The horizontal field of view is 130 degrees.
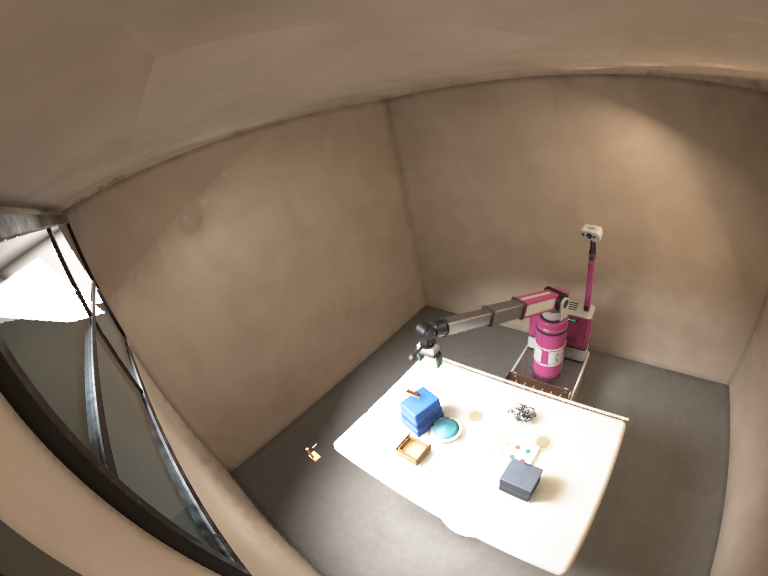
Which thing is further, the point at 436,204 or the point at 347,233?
the point at 436,204

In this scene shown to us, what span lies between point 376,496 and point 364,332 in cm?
159.0

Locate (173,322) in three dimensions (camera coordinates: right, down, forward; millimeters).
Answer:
(-1347, 221, 1875)

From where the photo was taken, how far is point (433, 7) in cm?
32.5

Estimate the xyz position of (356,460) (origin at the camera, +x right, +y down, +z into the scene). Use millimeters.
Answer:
(-138, 867, 1550)

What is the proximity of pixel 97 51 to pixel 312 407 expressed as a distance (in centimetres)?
303.1

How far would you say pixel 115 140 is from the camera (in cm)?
49.7

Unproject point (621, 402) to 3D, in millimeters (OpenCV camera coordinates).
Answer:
(1865, 899, 2102)

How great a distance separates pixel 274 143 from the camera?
2.164 m

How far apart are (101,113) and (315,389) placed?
112.31 inches

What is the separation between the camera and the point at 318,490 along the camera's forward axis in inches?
83.35

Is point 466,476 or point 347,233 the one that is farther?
point 347,233

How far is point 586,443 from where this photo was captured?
128.8 centimetres

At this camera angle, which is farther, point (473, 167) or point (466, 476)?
point (473, 167)

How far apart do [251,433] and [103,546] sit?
100.67 inches

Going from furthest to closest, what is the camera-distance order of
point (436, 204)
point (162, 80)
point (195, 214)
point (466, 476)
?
point (436, 204), point (195, 214), point (466, 476), point (162, 80)

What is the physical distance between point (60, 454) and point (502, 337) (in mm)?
3305

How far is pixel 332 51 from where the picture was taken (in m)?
0.484

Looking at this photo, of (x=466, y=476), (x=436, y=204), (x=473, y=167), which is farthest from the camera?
(x=436, y=204)

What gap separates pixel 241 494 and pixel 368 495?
2.882ft

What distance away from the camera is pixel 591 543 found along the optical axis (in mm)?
1321

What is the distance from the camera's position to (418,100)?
103.10 inches

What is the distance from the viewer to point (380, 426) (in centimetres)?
170.5
